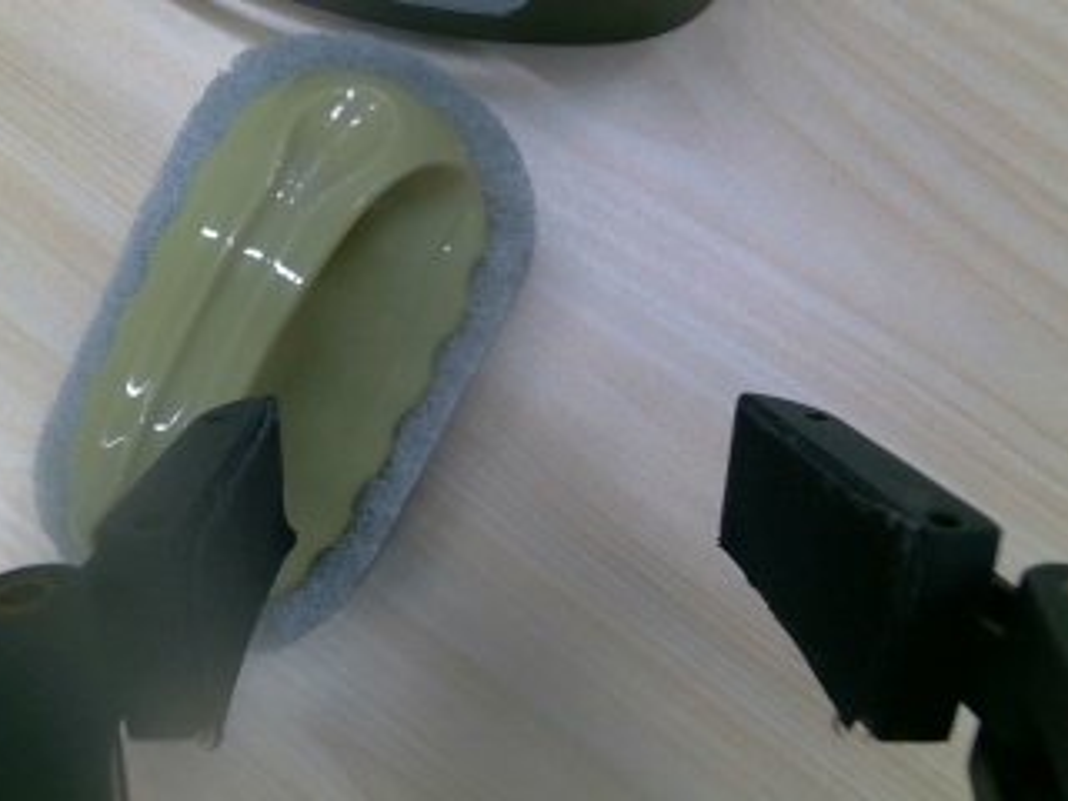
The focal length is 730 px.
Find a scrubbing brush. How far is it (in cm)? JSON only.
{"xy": [428, 158], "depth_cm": 12.9}
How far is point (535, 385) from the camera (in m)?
0.174
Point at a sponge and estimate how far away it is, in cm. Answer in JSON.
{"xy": [292, 58], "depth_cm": 14.9}
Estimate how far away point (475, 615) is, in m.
0.179
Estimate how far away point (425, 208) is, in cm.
13.9
